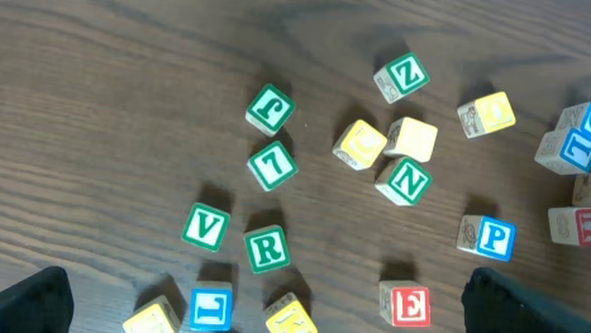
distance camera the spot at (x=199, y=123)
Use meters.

0.353m

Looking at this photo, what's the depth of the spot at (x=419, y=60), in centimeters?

38.9cm

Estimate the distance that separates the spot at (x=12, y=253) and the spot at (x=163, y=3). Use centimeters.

24.9cm

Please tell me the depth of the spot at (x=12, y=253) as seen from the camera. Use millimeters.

319mm

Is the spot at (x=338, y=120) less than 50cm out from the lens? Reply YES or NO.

YES

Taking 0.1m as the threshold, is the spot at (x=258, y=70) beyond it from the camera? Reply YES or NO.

YES

